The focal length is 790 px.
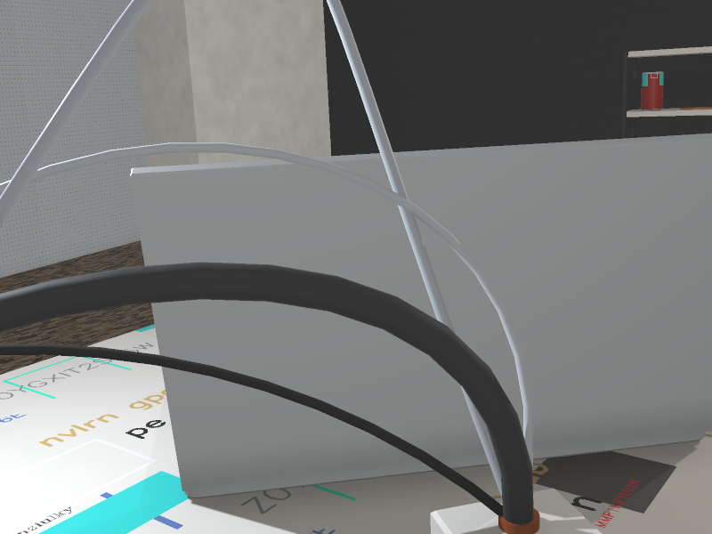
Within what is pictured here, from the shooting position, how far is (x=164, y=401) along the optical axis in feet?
2.158

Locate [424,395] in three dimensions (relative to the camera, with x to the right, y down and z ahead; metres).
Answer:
(0.042, 0.078, 0.477)

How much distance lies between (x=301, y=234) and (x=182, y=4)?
1.449 meters

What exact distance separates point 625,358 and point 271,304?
0.222 m

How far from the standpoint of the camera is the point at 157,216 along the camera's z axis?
38.4 centimetres

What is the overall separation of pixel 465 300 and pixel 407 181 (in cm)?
8.5

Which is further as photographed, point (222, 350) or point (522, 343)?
point (522, 343)

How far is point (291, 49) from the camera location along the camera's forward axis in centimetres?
197.8

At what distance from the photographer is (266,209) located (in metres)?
0.391

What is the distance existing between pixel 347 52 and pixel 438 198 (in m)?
0.094

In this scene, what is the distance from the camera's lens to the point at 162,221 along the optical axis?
1.265ft

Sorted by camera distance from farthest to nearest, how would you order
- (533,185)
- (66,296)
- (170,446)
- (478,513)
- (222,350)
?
(170,446) → (222,350) → (533,185) → (478,513) → (66,296)

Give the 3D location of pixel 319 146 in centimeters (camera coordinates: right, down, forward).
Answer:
(-9.8, -32.0, 209.9)

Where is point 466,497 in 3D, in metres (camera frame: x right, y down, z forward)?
(0.068, 0.141, 0.482)

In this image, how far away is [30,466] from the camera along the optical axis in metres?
0.552

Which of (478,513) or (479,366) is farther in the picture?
(478,513)

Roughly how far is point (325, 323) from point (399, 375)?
0.061 metres

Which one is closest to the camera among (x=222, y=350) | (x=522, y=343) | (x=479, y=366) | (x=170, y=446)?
(x=479, y=366)

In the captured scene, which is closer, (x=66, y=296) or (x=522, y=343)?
(x=66, y=296)

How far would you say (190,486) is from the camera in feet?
1.602

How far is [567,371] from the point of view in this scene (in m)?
0.484

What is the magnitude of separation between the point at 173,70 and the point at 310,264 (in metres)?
1.466

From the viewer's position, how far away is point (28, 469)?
548mm
